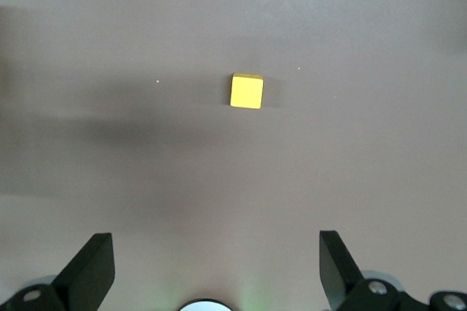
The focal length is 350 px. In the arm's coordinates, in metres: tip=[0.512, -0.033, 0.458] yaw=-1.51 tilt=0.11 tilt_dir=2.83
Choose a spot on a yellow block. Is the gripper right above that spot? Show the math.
Yellow block: at (247, 86)
Where the gripper would land: (240, 93)
Gap right in the picture ≈ 0.011 m
Gap up in the picture ≈ 0.012 m
Picture right, in the arm's axes = (cos(yaw), sin(yaw)) = (cos(-1.51), sin(-1.51)) = (0.061, -0.998)
Picture up, in the arm's axes = (-sin(yaw), cos(yaw)) = (0.998, 0.061)
Move = gap right · picture right + gap up · picture up = 0.011 · (0.061, -0.998) + 0.012 · (0.998, 0.061) = (0.013, -0.010) m
Goal = tip + move = (0.512, -0.033) + (0.013, -0.010) = (0.525, -0.043) m
Distance to move = √(0.013² + (-0.010)²) = 0.016 m
Lined up (within 0.02 m)? 0.016 < 0.02, so yes
